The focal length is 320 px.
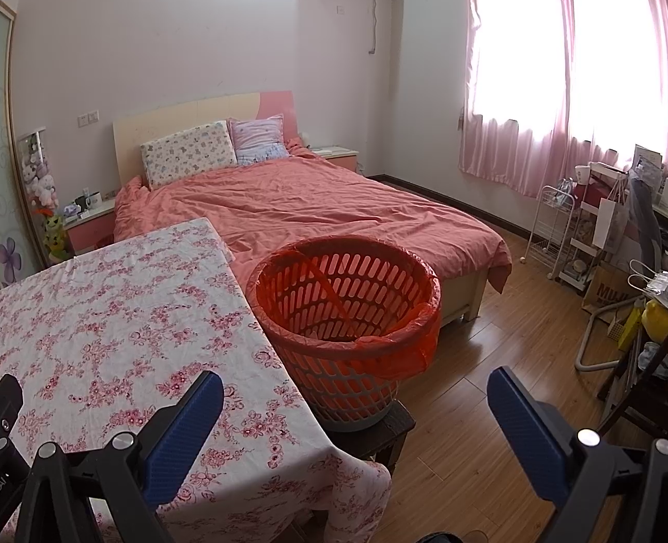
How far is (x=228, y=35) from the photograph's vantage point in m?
1.914

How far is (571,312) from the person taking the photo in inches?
56.22

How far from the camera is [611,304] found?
127.6cm

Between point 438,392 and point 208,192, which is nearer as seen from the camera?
point 438,392

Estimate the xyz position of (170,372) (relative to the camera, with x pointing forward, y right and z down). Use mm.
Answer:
(296, -176, 105)

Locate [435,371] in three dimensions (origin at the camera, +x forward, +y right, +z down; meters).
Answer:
(1.184, 0.401, 0.397)

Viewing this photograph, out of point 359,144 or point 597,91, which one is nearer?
point 597,91

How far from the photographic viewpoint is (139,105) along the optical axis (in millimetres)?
1816

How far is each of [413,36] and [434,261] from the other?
8.930 feet

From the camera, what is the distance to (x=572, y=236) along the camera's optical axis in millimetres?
1617

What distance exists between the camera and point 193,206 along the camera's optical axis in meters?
1.548

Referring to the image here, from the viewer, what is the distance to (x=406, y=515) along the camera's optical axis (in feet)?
2.280

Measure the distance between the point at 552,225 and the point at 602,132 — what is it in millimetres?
816

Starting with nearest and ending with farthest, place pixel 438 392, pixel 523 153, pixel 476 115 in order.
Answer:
pixel 438 392
pixel 523 153
pixel 476 115

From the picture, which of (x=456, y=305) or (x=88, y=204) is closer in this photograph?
(x=456, y=305)

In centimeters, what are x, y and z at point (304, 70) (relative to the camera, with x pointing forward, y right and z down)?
(241.4, -29.0, -177.3)

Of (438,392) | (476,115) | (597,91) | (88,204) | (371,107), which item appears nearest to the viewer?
(438,392)

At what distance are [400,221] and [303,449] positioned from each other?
1.123 meters

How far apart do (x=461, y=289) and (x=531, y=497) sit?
0.880m

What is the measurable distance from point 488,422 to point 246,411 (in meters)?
1.018

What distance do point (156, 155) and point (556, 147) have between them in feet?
9.084

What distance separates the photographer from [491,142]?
2198mm

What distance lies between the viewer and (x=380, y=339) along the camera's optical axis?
0.351 meters
